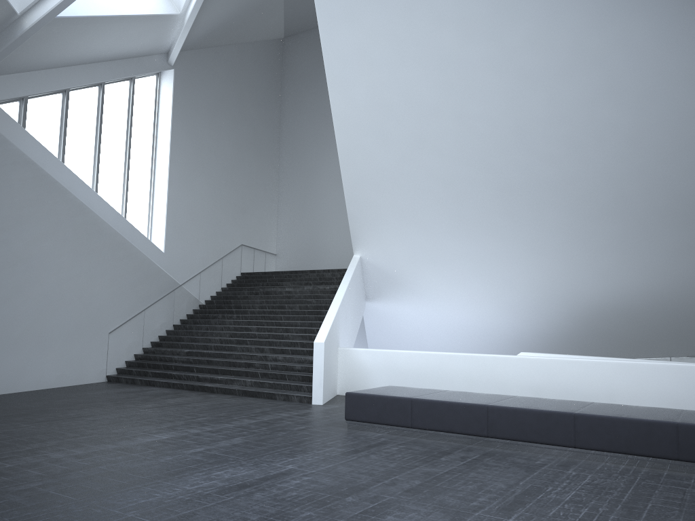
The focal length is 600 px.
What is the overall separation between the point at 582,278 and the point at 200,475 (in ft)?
34.0

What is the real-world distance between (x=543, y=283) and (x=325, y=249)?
1209cm

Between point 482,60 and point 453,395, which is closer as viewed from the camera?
point 453,395

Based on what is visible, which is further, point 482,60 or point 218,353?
point 218,353

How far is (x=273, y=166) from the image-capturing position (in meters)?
26.5

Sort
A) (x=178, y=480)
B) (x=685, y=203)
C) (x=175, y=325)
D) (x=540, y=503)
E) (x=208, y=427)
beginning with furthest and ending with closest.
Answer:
1. (x=175, y=325)
2. (x=685, y=203)
3. (x=208, y=427)
4. (x=178, y=480)
5. (x=540, y=503)

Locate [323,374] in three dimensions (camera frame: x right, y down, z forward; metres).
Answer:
(-0.49, 2.32, 12.26)

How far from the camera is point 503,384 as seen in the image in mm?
11952

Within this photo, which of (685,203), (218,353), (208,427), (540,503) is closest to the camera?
(540,503)

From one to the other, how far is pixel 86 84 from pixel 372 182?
25.2 ft

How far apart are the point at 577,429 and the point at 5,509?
6.31m

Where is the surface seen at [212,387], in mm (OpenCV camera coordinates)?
(-3096, 2894, 13760)

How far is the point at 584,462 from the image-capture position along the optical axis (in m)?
7.37

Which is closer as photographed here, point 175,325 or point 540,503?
point 540,503

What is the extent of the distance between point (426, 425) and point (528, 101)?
20.8 feet

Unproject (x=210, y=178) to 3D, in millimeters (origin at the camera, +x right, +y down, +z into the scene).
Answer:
(-4834, -2900, 21168)

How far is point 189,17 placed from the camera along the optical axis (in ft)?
52.2

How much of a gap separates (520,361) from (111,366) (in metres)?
10.6

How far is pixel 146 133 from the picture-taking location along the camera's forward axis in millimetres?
18641

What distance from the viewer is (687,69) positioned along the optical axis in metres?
9.35

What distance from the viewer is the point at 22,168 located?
13.3 m

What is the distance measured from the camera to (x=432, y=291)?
1746cm

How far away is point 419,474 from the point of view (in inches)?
260
